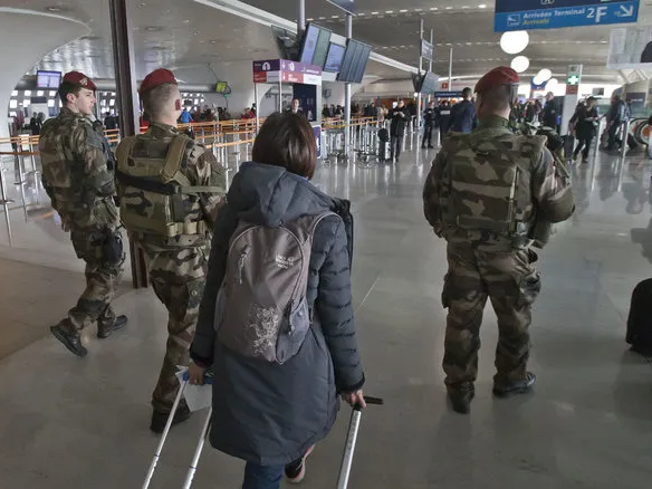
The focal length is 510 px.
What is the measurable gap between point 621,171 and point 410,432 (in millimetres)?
11749

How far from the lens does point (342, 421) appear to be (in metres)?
2.81

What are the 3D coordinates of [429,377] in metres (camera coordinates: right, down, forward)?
(0.66, 0.85, 3.27)

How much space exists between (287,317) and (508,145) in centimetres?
163

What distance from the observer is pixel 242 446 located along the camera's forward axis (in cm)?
151

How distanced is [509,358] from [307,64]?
1076 centimetres

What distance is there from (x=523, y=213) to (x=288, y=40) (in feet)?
37.1

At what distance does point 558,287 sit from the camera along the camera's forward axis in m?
4.79

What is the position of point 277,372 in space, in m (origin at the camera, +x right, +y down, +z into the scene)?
(-0.14, 0.37, 1.47)

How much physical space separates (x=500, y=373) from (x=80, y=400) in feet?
8.18

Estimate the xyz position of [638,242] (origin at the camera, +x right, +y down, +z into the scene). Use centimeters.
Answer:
(379, -2, 623)

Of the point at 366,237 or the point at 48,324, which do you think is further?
the point at 366,237

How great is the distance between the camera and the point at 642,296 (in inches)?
138

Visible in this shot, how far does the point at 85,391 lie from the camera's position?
3.09 meters

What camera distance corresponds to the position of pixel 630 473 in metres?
2.41

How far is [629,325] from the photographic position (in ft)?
11.8

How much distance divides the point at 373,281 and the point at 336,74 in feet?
37.1

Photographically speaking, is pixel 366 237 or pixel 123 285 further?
pixel 366 237

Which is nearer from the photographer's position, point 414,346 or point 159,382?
point 159,382

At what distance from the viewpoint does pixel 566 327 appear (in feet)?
13.0

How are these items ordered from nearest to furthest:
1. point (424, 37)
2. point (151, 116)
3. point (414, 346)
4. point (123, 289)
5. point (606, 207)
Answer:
point (151, 116) < point (414, 346) < point (123, 289) < point (606, 207) < point (424, 37)

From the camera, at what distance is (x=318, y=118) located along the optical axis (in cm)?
1363

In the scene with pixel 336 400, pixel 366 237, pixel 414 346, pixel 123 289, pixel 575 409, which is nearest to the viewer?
pixel 336 400
